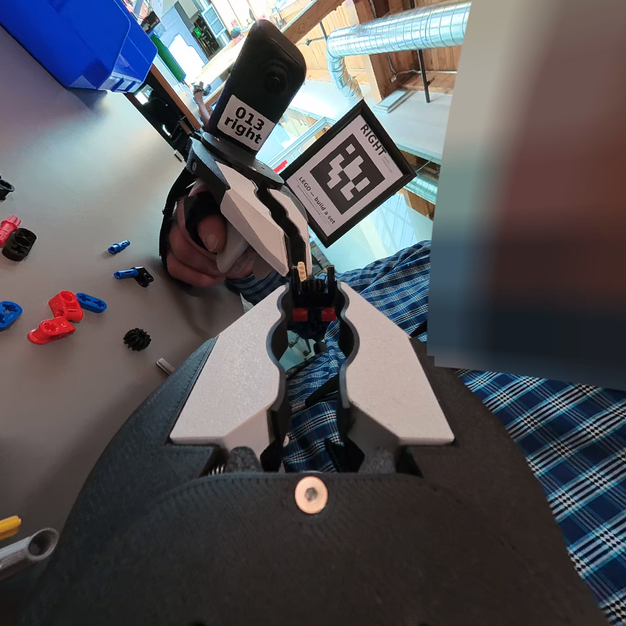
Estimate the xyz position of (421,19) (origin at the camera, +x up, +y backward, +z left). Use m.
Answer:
(2.395, -2.140, -0.881)

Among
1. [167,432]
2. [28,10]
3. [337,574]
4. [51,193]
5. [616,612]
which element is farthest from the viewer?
[28,10]

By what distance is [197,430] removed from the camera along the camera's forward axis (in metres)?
0.064

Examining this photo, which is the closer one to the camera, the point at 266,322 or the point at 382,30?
the point at 266,322

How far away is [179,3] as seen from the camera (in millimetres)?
4290

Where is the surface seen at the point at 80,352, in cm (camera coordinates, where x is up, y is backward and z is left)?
(-1.9, -12.8, 11.4)

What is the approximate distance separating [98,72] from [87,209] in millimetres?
216

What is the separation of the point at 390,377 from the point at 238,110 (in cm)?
23.7

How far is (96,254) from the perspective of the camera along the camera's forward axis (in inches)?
7.05

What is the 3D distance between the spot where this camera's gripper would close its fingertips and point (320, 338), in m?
0.134

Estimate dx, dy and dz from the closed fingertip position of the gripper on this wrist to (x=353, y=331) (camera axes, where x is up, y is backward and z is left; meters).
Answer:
(-0.022, 0.055, -0.015)

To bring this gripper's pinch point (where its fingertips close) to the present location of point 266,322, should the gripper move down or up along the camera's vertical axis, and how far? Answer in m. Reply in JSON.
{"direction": "down", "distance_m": 0.019}

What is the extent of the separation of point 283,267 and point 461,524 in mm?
128

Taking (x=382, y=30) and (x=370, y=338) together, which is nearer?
(x=370, y=338)

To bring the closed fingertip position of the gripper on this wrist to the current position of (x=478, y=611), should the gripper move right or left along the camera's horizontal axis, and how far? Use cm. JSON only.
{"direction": "right", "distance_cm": 2.3}

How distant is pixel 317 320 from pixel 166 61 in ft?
9.478

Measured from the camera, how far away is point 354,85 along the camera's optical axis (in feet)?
13.138

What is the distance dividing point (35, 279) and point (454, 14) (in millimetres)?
3013

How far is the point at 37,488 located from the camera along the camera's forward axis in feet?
0.289

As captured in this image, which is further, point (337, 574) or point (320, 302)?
point (320, 302)

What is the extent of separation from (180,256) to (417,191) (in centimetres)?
414.1

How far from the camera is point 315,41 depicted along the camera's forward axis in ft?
14.307

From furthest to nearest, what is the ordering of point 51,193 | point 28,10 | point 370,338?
point 28,10
point 51,193
point 370,338

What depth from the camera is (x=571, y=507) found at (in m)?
0.162

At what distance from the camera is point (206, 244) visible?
188 mm

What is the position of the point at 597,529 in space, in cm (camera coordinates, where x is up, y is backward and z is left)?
(-12.5, -15.2, -16.5)

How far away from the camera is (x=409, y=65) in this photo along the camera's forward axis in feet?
11.257
